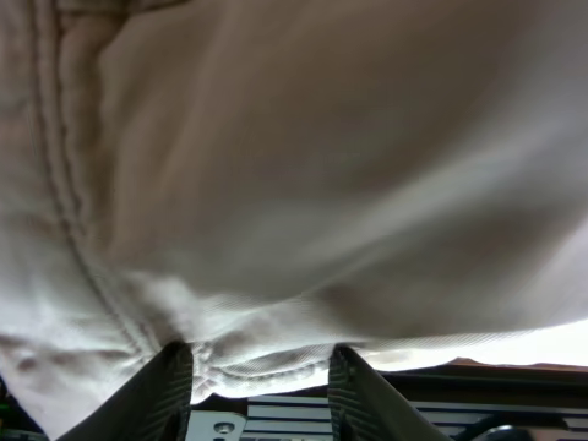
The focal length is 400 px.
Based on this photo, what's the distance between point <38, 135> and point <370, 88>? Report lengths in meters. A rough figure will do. approx 0.07 meters
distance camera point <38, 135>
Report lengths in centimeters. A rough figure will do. About 8 centimeters from the camera.
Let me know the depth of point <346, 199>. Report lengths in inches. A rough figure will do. I'd estimate 4 inches.
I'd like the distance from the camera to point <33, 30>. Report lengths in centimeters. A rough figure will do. That's 7 centimeters.
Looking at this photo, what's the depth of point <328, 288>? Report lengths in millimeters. Depth: 114 millimeters.
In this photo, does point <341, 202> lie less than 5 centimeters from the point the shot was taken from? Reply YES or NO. NO.
